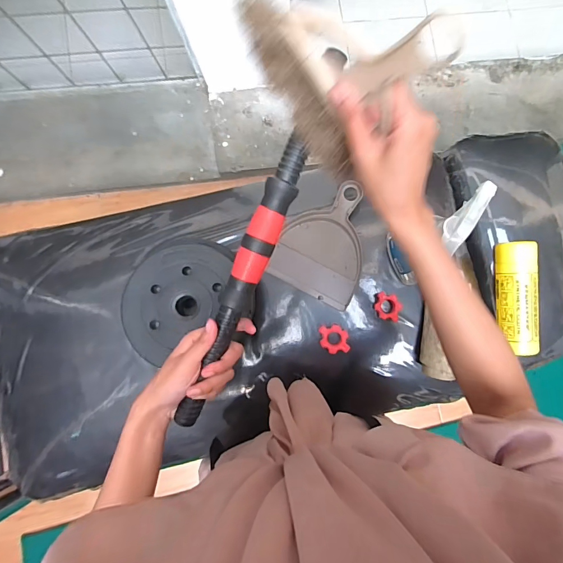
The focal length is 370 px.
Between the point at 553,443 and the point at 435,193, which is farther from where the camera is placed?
the point at 435,193

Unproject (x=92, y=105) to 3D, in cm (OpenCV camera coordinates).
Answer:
(-61.2, -58.6, 133.1)

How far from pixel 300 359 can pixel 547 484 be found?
1.367ft

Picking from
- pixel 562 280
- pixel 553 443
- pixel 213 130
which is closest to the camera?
pixel 553 443

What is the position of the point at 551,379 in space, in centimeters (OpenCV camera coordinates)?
(113.9, 41.5, 143.7)

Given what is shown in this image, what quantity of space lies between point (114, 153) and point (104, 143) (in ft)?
0.148

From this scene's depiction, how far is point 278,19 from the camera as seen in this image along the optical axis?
26.9 cm

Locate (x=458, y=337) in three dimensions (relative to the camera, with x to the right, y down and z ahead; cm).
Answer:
(16.8, 5.3, 33.3)

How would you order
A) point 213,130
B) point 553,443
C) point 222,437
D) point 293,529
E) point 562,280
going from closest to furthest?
point 293,529 < point 553,443 < point 222,437 < point 562,280 < point 213,130

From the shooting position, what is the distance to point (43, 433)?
2.283 feet

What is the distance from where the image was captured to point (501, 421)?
0.961ft

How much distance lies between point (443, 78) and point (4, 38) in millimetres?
1681

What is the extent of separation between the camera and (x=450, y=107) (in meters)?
1.241

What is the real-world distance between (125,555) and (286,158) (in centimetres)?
32.4

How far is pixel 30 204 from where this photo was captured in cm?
134.2

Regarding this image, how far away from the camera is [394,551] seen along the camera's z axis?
0.183 meters

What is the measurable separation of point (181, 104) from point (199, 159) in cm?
19.9

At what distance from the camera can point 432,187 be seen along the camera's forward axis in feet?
2.244

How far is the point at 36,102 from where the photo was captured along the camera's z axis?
1.319 m

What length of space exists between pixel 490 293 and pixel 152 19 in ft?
6.046

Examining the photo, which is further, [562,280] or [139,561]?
[562,280]

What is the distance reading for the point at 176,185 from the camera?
1332 mm

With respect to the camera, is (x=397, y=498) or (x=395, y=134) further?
(x=395, y=134)
